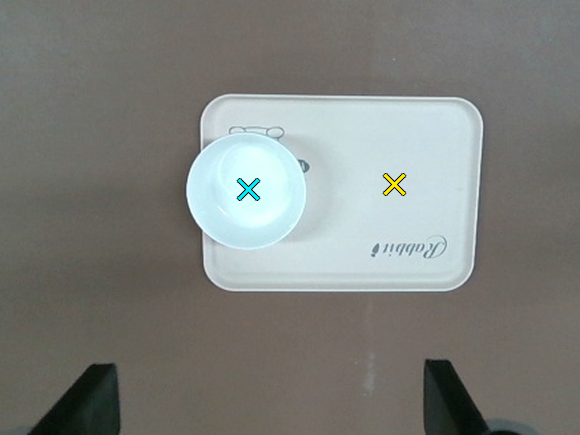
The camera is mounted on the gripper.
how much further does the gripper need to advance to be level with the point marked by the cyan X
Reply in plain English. 0.390 metres along the approach axis.
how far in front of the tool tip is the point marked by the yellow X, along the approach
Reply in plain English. Still 0.413 metres.
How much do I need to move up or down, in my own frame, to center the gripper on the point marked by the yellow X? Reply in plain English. The point marked by the yellow X is 0.017 metres up.
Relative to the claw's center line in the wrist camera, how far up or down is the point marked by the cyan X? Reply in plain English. Target offset 0.014 metres up.
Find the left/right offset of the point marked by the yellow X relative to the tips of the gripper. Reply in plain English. From here, 0.108 metres to the right.
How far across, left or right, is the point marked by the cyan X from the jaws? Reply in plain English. Roughly 0.052 metres to the left for the point marked by the cyan X.
